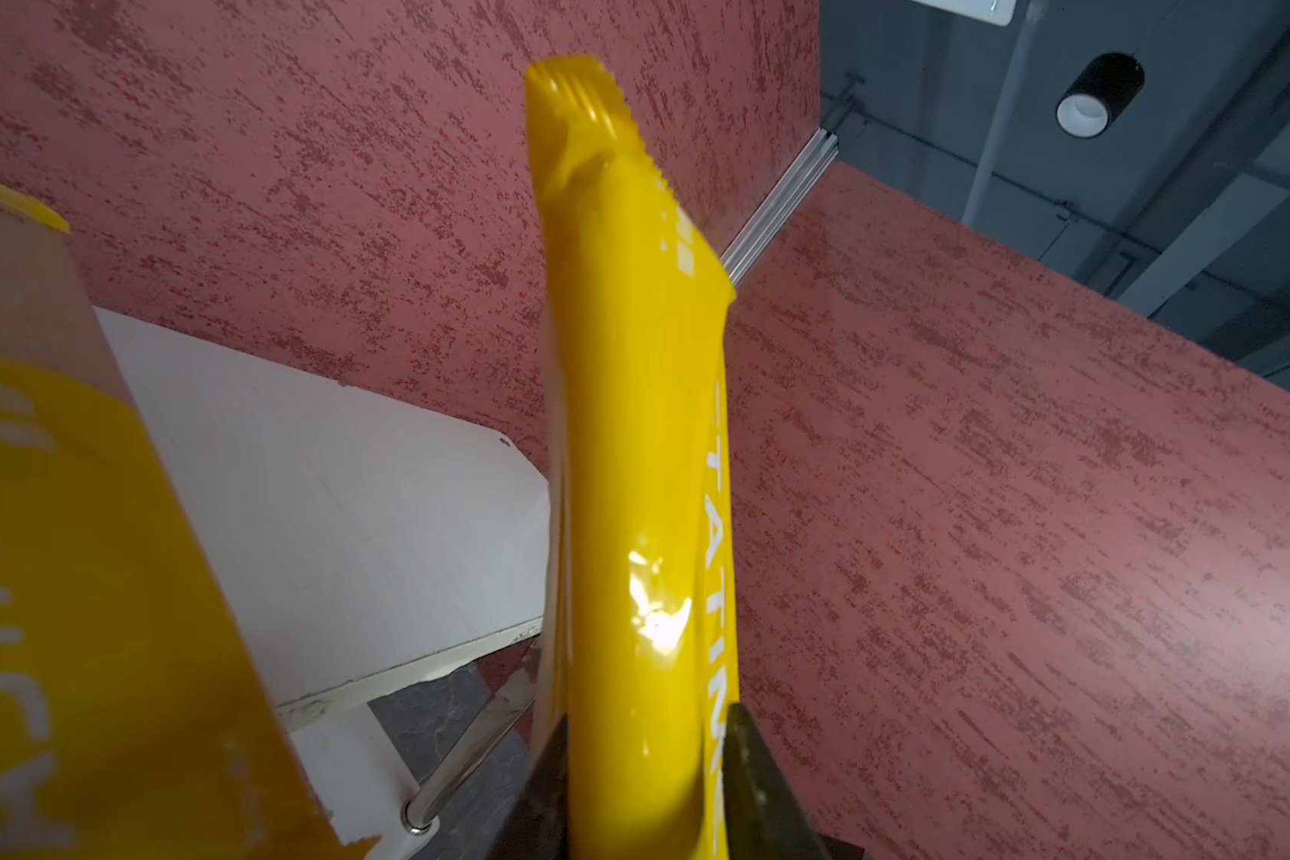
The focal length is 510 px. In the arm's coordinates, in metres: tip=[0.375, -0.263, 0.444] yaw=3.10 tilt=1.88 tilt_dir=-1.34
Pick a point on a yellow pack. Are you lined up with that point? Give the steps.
Yellow pack: pixel (641, 578)
Where the gripper would land if it went straight down: (650, 737)
Error right in the image ~ -0.023 m
Error up in the image ~ -0.023 m (measured parallel to the ground, though from here the point appears above the landing spot)
Image right, in the arm's axes = (cos(yaw), sin(yaw)) = (cos(3.10), sin(3.10)) = (-0.999, 0.042)
Image up, in the arm's axes = (-sin(yaw), cos(yaw)) = (-0.042, -0.999)
Move = error right * image right + error up * image up = -0.023 * (-0.999, 0.042) + (-0.023) * (-0.042, -0.999) = (0.024, 0.022) m
Target = tip + move = (0.375, -0.263) + (0.024, 0.022) = (0.399, -0.241) m
Length of the move = sqrt(0.024**2 + 0.022**2) = 0.033 m
Lined up (within 0.02 m)? 0.033 >= 0.02, so no
